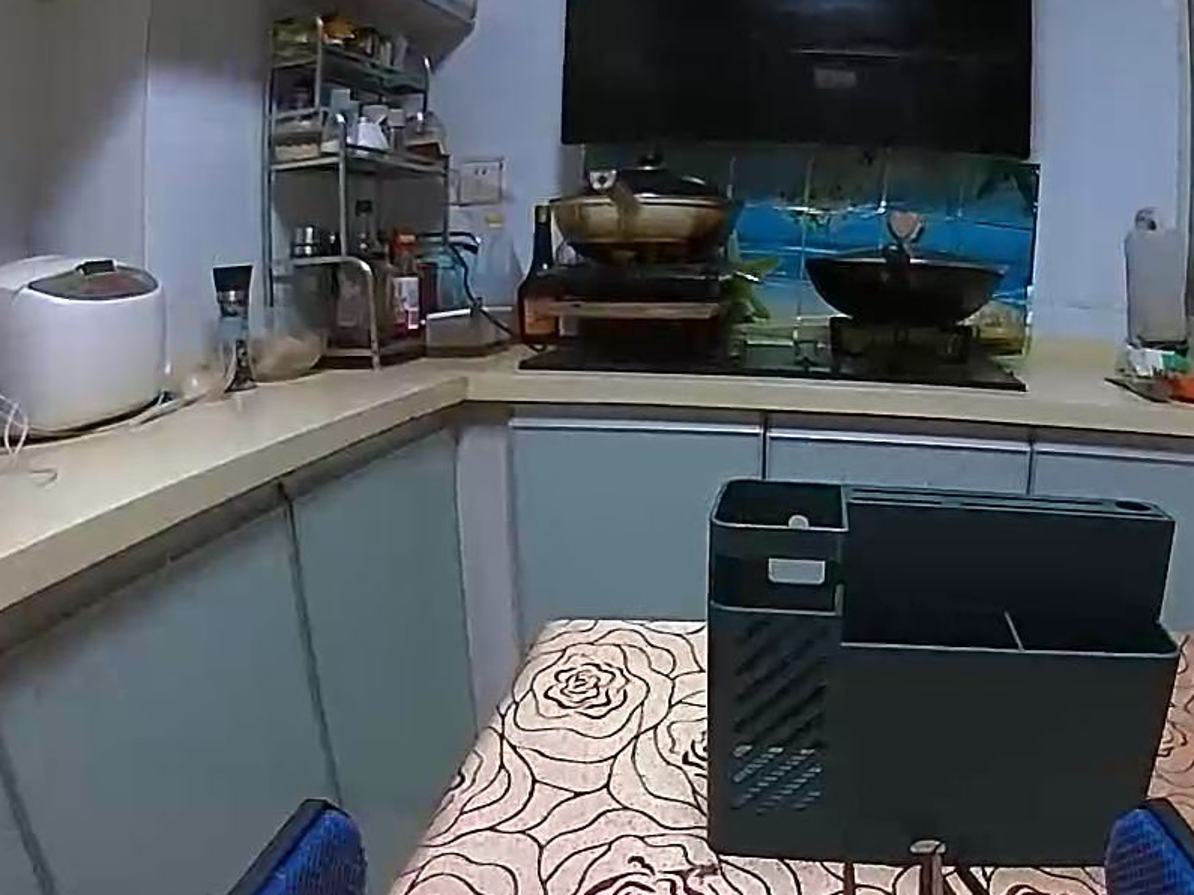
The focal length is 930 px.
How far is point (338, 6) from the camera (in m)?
1.322
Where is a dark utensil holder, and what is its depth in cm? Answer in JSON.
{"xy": [918, 668], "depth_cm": 38.6}
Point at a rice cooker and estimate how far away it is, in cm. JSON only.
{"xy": [66, 335], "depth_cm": 83.9}
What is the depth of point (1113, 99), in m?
1.533
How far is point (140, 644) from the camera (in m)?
0.649
